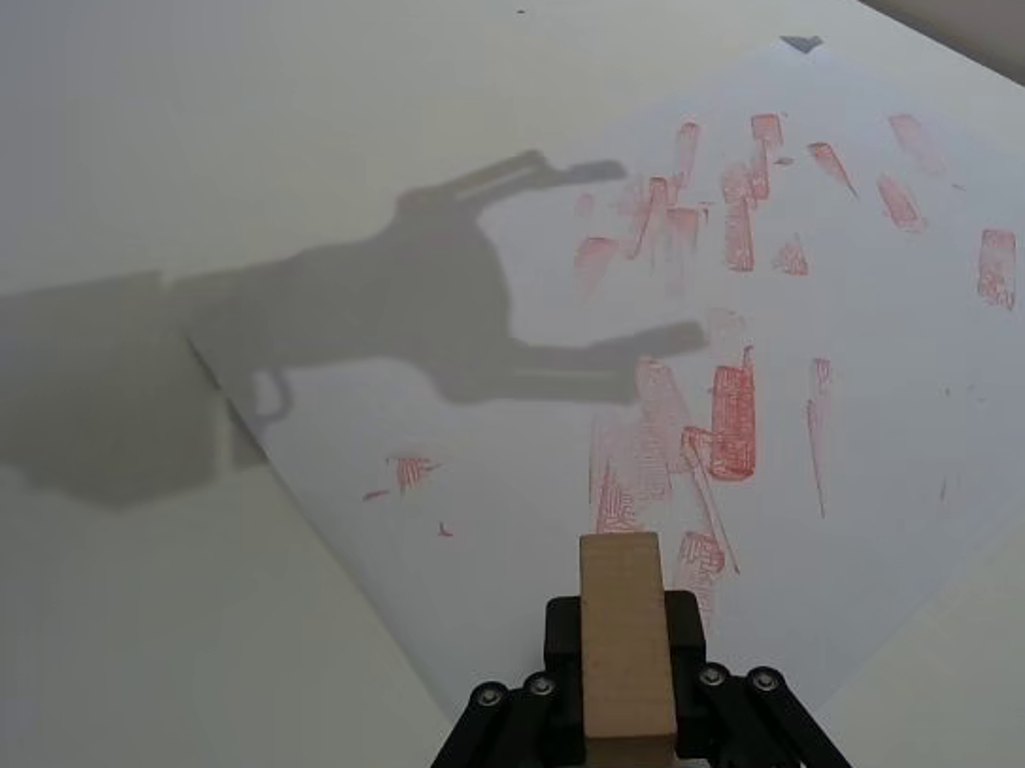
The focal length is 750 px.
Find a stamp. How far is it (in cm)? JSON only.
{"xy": [623, 625], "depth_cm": 15.0}
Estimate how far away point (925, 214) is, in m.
0.282
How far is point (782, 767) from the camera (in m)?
0.123
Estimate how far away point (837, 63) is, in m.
0.332
